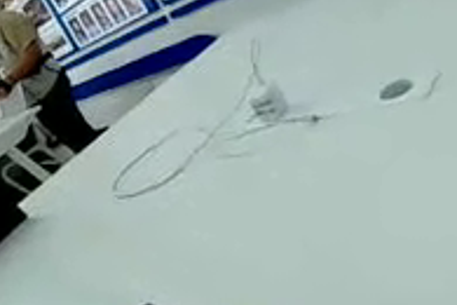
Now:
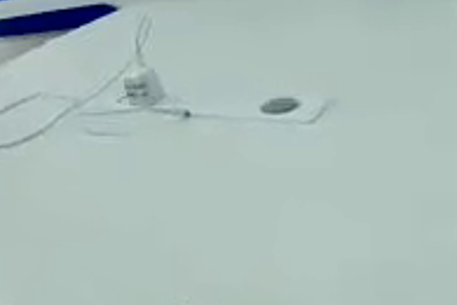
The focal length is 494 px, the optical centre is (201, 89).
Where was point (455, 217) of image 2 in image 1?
out of view
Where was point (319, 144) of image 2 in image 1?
[438, 115]
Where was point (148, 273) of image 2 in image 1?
[318, 261]
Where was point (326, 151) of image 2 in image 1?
[446, 119]
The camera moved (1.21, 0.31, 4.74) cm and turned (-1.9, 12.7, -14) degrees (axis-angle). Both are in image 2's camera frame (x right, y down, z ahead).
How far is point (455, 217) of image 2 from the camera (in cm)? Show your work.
Same point in image 1: out of view, so can't triangulate
Estimated depth ≈ 27.5 cm
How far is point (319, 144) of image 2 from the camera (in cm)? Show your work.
Same point in image 1: (438, 115)
Lens distortion: too large to triangulate
Estimated depth ≈ 40.6 cm
